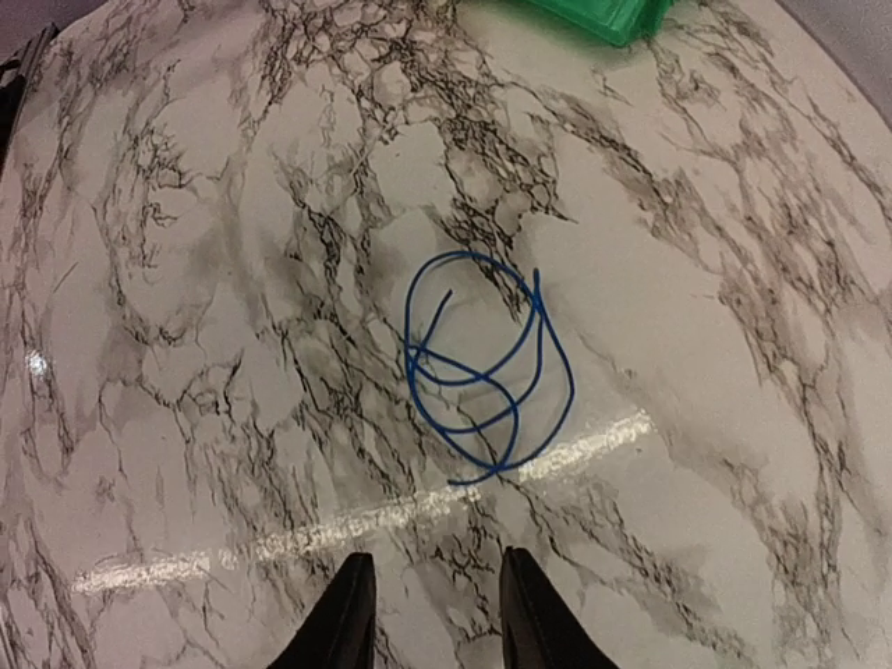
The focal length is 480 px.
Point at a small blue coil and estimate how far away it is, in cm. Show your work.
Pixel: (416, 351)
Edge pixels: (447, 253), (520, 466)
Apparent span = sqrt((520 - 447)^2 + (466 - 253)^2) = 225 px
Physical span ≈ 10.2 cm
Distance from the camera = focal length * physical span / apparent span = 480 * 10.2 / 225 = 21.8 cm
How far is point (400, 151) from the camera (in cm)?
24.6
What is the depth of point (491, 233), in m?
0.225
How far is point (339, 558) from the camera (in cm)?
18.9
